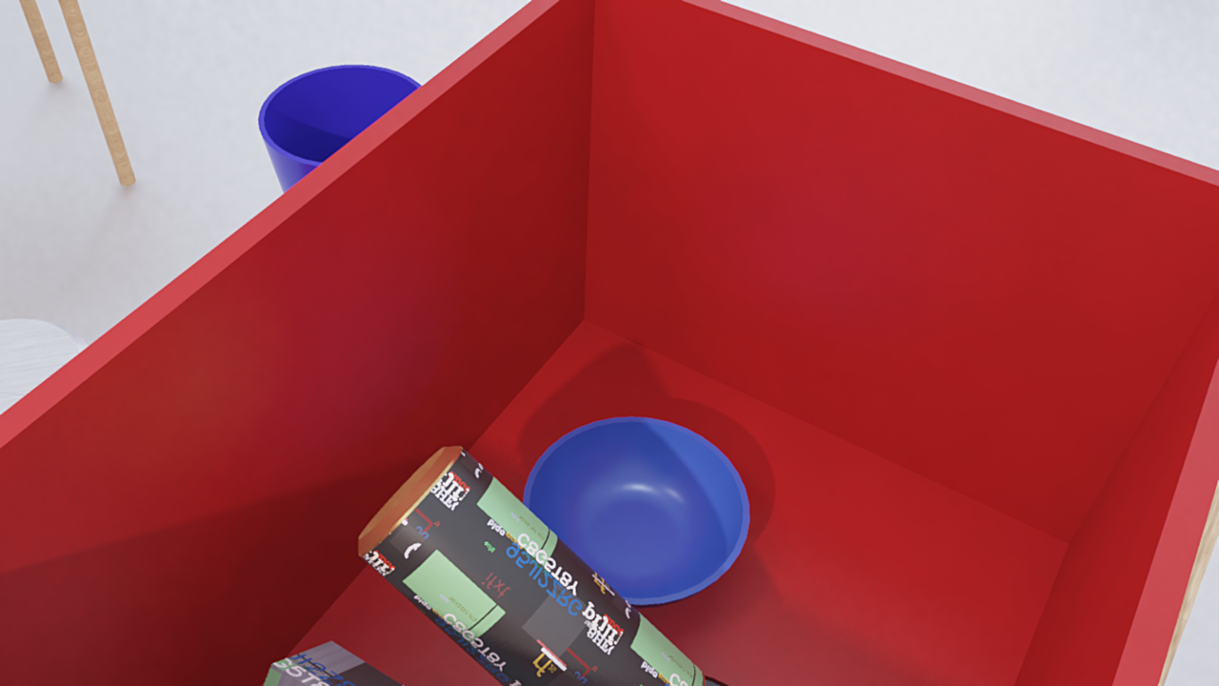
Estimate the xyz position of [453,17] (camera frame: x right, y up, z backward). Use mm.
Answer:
(-335, 699, -2501)

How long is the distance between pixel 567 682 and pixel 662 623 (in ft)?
0.431

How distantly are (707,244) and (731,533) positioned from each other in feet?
0.463

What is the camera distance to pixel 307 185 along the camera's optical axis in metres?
0.400

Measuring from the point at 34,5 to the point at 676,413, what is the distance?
2.016 m

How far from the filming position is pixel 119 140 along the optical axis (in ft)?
6.610

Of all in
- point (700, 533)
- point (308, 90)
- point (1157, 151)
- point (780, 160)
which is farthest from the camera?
point (308, 90)

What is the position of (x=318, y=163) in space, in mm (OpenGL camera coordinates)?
(-144, 89, -577)

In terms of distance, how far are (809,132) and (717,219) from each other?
0.249ft

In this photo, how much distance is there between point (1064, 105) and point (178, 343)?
2317 millimetres

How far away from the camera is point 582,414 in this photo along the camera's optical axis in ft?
2.021

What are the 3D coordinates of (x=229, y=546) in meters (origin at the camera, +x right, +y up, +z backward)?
(-0.143, -0.076, -0.438)

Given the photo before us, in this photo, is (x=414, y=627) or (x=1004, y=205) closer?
(x=1004, y=205)

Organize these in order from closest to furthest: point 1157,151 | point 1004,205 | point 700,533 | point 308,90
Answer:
point 1157,151 → point 1004,205 → point 700,533 → point 308,90

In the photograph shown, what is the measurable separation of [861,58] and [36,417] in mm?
326

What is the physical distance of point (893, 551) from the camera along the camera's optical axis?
56.5cm

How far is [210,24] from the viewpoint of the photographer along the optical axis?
244.5 centimetres

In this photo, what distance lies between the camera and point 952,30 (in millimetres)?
2547

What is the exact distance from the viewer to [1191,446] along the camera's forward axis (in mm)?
336

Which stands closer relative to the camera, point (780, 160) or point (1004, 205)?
point (1004, 205)

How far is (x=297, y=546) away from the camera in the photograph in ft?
1.585

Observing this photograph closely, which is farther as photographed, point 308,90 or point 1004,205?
point 308,90

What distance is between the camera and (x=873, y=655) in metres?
0.527
